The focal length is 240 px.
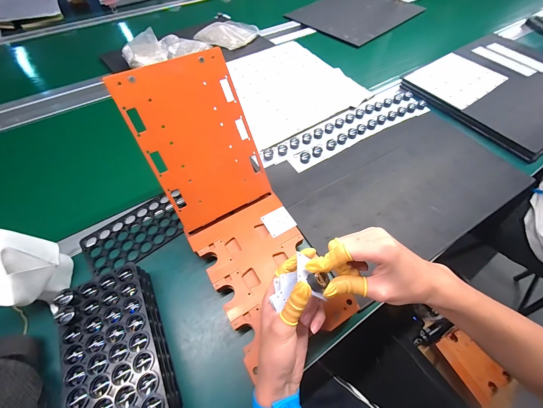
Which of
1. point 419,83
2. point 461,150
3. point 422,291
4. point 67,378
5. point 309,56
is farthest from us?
point 309,56

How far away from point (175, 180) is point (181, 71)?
153mm

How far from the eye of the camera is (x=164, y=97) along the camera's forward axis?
0.328 m

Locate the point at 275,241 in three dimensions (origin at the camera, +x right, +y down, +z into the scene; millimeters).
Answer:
(7, 62, 387)

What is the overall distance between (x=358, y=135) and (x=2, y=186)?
0.998 m

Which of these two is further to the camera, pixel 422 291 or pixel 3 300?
pixel 3 300

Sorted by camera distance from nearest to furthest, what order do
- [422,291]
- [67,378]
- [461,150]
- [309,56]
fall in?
[422,291] < [67,378] < [461,150] < [309,56]

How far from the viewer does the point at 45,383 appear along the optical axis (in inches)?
11.56

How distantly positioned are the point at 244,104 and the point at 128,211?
0.366 m

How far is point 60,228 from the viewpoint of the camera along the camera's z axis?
0.870 meters

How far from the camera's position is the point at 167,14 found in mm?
1054

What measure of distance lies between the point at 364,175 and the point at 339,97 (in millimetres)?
269

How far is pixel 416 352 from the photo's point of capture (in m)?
0.718

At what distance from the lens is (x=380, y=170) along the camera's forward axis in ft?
1.623

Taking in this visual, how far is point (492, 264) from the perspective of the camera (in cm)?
111.5

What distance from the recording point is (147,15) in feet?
3.347

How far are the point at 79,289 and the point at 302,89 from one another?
2.125 feet

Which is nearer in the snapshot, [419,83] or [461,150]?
[461,150]

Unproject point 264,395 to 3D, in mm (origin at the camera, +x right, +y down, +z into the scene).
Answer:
(-8, 202, 249)

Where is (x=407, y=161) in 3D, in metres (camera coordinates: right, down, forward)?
(0.294, -0.093, 0.512)

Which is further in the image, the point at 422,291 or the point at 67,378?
the point at 67,378

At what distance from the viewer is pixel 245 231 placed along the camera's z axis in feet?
1.299

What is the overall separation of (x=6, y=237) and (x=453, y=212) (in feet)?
2.298
